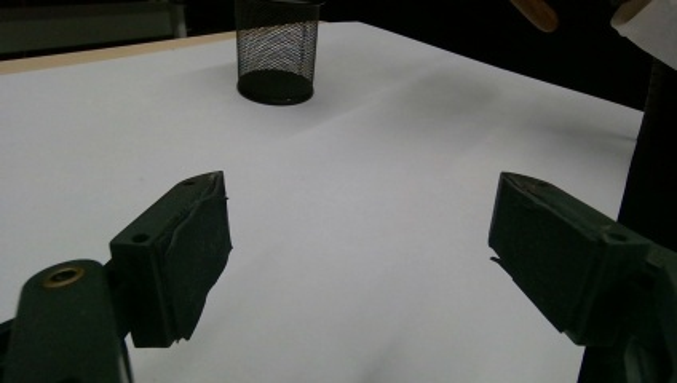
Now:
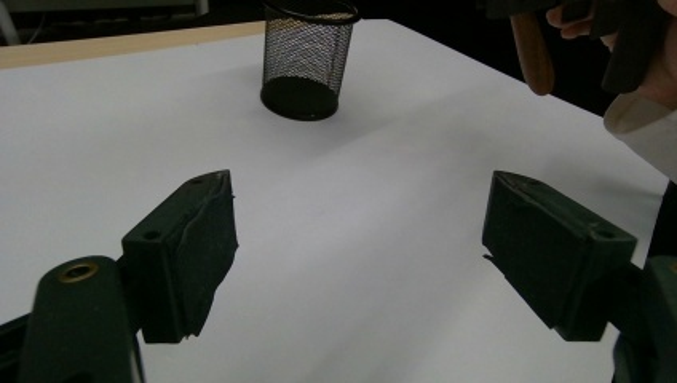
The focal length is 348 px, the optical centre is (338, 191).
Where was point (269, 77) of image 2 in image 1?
[243, 71]
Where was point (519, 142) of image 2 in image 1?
[494, 113]
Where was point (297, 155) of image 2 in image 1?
[277, 136]
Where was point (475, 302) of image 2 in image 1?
[461, 249]
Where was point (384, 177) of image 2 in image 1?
[363, 149]
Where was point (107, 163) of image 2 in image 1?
[87, 153]
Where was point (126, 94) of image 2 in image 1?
[104, 95]
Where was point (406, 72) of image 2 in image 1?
[379, 61]
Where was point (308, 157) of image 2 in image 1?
[288, 136]
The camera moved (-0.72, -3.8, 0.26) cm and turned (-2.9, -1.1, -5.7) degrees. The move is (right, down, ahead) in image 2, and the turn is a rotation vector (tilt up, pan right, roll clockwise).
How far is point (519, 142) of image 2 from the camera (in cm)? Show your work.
Same point in image 1: (494, 113)
Lens distortion: small
Corrected for the turn = (494, 113) rotated by (2.9, 1.1, 5.7) degrees = (512, 110)
Shift in y = 110 − 142 = -32 px
Pixels from centre = 110 − 191 = -81 px
Depth = (focal length × move down − pixels from centre × move ahead) / shift = (348 × (-3.8) − (-81) × 0.26) / (-32) = (-1322.4 − (-21.06)) / (-32) = -1301.34 / (-32) = 40.7 cm
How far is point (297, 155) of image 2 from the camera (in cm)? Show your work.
Same point in image 1: (277, 136)
Lens distortion: small
Corrected for the turn = (277, 136) rotated by (2.9, 1.1, 5.7) degrees = (290, 112)
Shift in y = 112 − 155 = -43 px
Pixels from centre = 112 − 191 = -79 px
Depth = (focal length × move down − pixels from centre × move ahead) / shift = (348 × (-3.8) − (-79) × 0.26) / (-43) = (-1322.4 − (-20.54)) / (-43) = -1301.86 / (-43) = 30.3 cm
